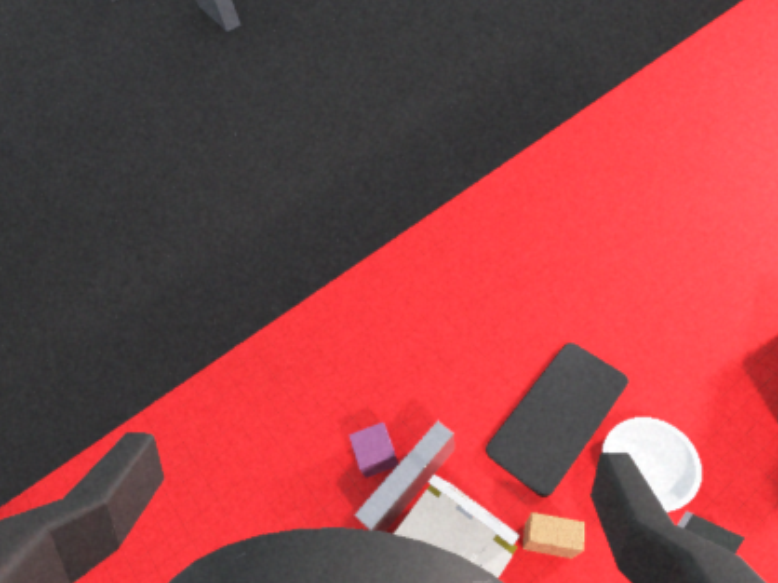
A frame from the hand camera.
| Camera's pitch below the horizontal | 56 deg |
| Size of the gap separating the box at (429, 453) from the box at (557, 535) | 9 cm |
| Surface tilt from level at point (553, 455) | 0 deg |
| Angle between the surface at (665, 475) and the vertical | 89 deg |
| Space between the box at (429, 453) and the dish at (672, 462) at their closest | 14 cm |
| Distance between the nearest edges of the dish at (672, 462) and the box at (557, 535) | 5 cm |
